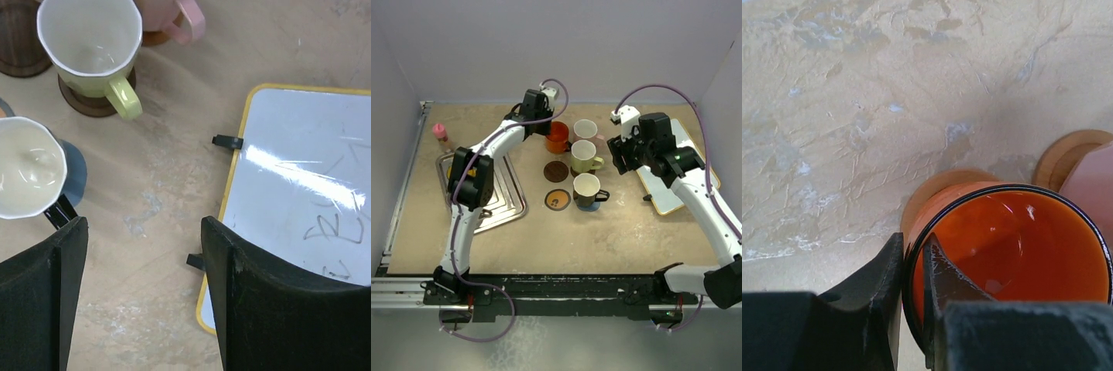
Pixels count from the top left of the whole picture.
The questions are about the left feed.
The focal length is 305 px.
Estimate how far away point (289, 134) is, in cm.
33.5
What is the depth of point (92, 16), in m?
0.28
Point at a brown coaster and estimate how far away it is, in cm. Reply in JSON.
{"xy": [96, 103], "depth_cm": 35.4}
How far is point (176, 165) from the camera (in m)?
0.38
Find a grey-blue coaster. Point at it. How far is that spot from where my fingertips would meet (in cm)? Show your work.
Where the fingertips would meet: at (144, 221), depth ≈ 15.0 cm
Grey-blue coaster: at (73, 174), depth ≈ 36.3 cm
Ahead = object depth - fingertip depth = 36.3 - 15.0 = 21.3 cm
Right of the fingertips ≈ -8.6 cm
Down from the fingertips ≈ -3.4 cm
Straight-line distance = sqrt(ahead^2 + right^2 + down^2) = sqrt(21.3^2 + (-8.6)^2 + (-3.4)^2) = 23.2 cm
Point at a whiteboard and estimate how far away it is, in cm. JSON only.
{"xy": [311, 192], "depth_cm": 32.2}
